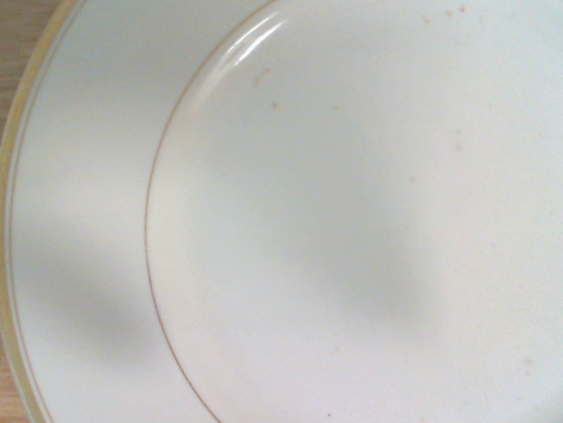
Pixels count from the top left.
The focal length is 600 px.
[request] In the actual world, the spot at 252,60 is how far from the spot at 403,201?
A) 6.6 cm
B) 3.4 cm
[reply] A
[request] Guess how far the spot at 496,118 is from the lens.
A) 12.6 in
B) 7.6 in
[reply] B
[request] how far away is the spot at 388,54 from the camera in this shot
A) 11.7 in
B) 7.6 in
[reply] B
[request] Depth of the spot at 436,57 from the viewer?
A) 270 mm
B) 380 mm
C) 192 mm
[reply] C
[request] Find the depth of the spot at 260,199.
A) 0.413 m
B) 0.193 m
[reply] B
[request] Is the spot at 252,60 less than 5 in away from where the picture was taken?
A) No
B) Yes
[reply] A
